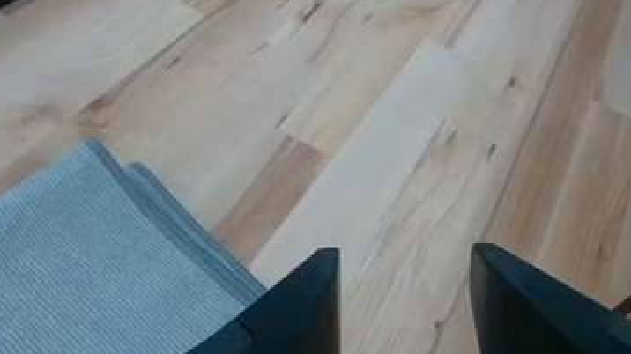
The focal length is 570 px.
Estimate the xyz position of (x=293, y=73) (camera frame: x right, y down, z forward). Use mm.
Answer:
(-14, -69, 381)

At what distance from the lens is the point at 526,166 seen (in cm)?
36.7

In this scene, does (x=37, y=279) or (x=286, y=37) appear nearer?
(x=37, y=279)

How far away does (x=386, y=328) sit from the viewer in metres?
0.282

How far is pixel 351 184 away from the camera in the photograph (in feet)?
1.092

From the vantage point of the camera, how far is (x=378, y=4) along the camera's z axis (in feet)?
1.462

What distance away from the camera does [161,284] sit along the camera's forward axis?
0.259 m

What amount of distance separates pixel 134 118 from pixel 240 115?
0.061 meters

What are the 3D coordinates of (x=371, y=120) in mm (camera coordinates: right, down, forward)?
(36, -36, 367)

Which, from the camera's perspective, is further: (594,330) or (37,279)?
(37,279)

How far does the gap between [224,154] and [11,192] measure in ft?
0.361

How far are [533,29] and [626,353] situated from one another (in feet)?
1.485

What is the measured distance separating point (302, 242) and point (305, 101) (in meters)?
0.105

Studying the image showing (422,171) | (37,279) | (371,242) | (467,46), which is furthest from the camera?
(467,46)

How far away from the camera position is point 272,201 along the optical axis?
0.316m

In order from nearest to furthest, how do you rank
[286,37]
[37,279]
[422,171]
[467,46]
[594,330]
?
[594,330] < [37,279] < [422,171] < [286,37] < [467,46]

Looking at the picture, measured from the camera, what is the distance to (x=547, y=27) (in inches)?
18.53

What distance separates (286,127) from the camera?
1.151ft

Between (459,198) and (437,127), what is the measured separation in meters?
0.057

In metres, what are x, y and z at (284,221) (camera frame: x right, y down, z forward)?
(-0.016, 0.024, 0.309)

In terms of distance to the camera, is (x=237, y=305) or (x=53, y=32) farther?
(x=53, y=32)

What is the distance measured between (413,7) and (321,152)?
178mm

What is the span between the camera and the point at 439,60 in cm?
41.8
